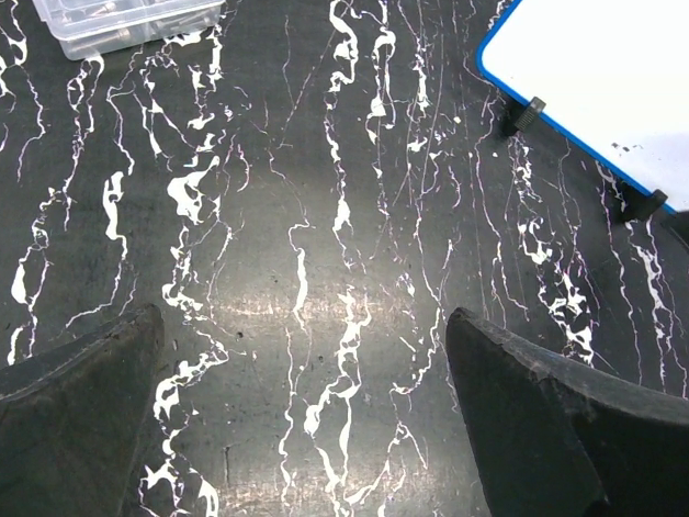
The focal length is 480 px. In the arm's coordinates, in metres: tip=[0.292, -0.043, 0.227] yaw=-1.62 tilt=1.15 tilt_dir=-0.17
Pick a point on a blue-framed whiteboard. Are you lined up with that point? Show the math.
Blue-framed whiteboard: at (650, 66)
Spot straight below the gripper: (231, 352)
Gap right in the picture ≈ 0.329 m
Gap up in the picture ≈ 0.237 m
Picture right, in the arm's axes = (cos(yaw), sin(yaw)) = (cos(-1.62), sin(-1.62)) = (-0.049, -0.999)
Picture up, in the arm's axes = (-sin(yaw), cos(yaw)) = (0.999, -0.049)
Move = gap right × picture right + gap up × picture up = 0.329 × (-0.049, -0.999) + 0.237 × (0.999, -0.049) = (0.221, -0.340) m
Target = tip + move = (0.292, -0.043) + (0.221, -0.340) = (0.513, -0.383) m
Distance to move = √(0.221² + (-0.340)²) = 0.406 m
Lined up (within 0.02 m)? 0.406 ≥ 0.02, so no
